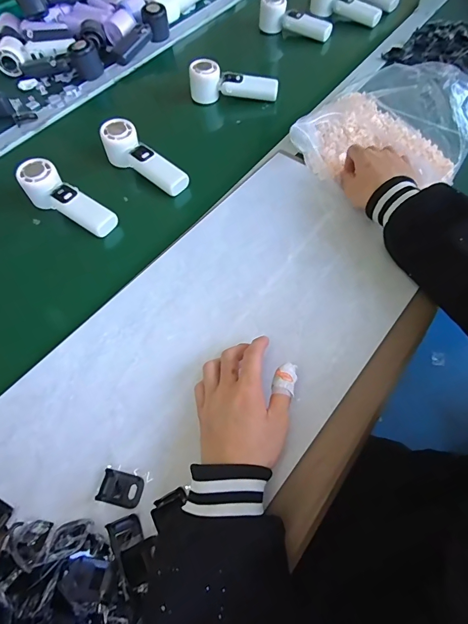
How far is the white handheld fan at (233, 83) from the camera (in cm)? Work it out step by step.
Endpoints: (189, 81), (278, 81)
True size ≈ 17.0 cm
Apparent size = 278 − 189 = 89 px
Focal length ≈ 360 px
Distance = focal length × true size / apparent size = 360 × 17.0 / 89 = 68.8 cm
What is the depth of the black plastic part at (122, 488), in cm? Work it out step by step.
Endpoints: (101, 483), (142, 495)
True size ≈ 4.2 cm
Apparent size = √((142 − 101)² + (495 − 483)²) = 43 px
Distance = focal length × true size / apparent size = 360 × 4.2 / 43 = 35.2 cm
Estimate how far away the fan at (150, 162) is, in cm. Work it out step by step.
Endpoints: (101, 124), (177, 195)
True size ≈ 16.9 cm
Apparent size = √((177 − 101)² + (195 − 124)²) = 104 px
Distance = focal length × true size / apparent size = 360 × 16.9 / 104 = 58.5 cm
